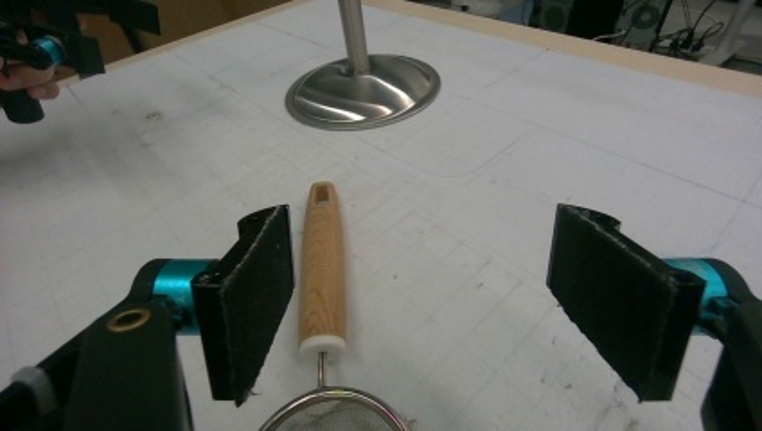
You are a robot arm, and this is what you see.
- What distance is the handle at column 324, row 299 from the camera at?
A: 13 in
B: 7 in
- B: 7 in
